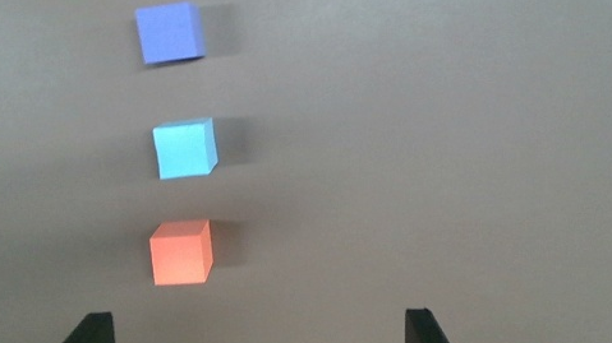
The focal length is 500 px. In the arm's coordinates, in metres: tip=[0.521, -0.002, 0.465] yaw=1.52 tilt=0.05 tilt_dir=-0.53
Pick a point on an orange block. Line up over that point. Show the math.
Orange block: at (180, 245)
Spot straight below the gripper: (290, 126)
Gap right in the picture ~ -0.130 m
Gap up in the picture ~ -0.134 m
Picture right, in the arm's axes = (cos(yaw), sin(yaw)) = (cos(1.52), sin(1.52)) = (0.051, 0.999)
Picture up, in the arm's axes = (-sin(yaw), cos(yaw)) = (-0.999, 0.051)
Move = gap right * picture right + gap up * picture up = -0.130 * (0.051, 0.999) + (-0.134) * (-0.999, 0.051) = (0.127, -0.137) m
Goal = tip + move = (0.521, -0.002) + (0.127, -0.137) = (0.648, -0.139) m
Distance to move = sqrt(0.127**2 + (-0.137)**2) = 0.187 m
Lined up before the move (within 0.02 m)? 0.187 >= 0.02, so no
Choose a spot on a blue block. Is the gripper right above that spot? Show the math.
Blue block: at (185, 143)
Spot straight below the gripper: (290, 126)
Gap right in the picture ~ -0.118 m
Gap up in the picture ~ -0.009 m
Picture right, in the arm's axes = (cos(yaw), sin(yaw)) = (cos(1.52), sin(1.52)) = (0.051, 0.999)
Picture up, in the arm's axes = (-sin(yaw), cos(yaw)) = (-0.999, 0.051)
Move = gap right * picture right + gap up * picture up = -0.118 * (0.051, 0.999) + (-0.009) * (-0.999, 0.051) = (0.003, -0.118) m
Goal = tip + move = (0.521, -0.002) + (0.003, -0.118) = (0.524, -0.120) m
Distance to move = sqrt(0.003**2 + (-0.118)**2) = 0.118 m
Lined up (within 0.02 m)? 0.118 >= 0.02, so no
